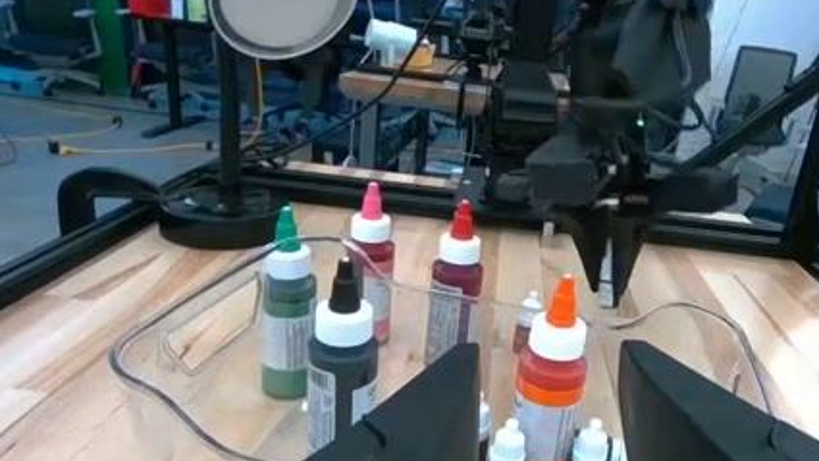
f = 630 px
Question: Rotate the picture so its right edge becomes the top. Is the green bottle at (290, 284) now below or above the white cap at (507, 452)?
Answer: below

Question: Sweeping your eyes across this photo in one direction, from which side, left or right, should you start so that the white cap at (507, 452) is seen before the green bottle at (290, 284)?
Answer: right

